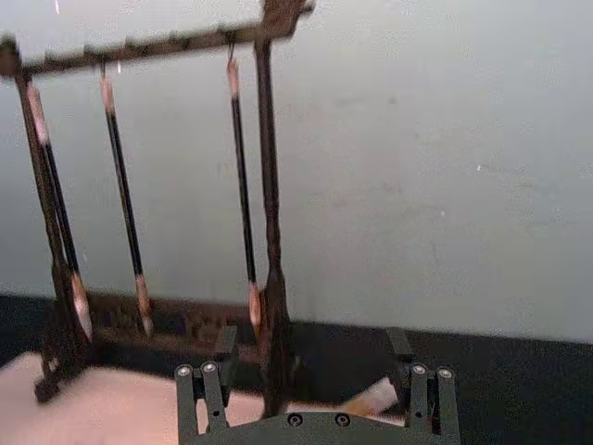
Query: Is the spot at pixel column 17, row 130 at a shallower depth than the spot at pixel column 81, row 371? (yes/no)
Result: no
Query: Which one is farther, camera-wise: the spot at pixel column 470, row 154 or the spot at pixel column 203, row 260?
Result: That would be the spot at pixel column 203, row 260.
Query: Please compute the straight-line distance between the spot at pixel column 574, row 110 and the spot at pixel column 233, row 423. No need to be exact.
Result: Close to 46 cm.
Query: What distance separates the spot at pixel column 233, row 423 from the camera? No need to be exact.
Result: Maybe 35 cm.
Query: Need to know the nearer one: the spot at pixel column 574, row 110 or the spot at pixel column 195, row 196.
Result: The spot at pixel column 574, row 110 is closer to the camera.
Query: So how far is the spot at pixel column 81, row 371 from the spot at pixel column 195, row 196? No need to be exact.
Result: About 26 cm.
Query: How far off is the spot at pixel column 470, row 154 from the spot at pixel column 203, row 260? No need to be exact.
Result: That's roughly 38 cm.
